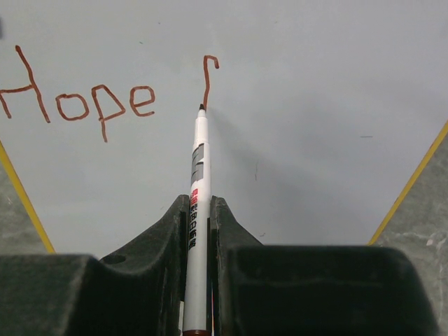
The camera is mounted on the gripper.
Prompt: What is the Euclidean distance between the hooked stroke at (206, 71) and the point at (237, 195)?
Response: Close to 118 mm.

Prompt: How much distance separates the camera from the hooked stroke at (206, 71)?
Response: Depth: 194 mm.

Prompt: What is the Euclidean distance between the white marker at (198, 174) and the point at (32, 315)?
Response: 121 mm

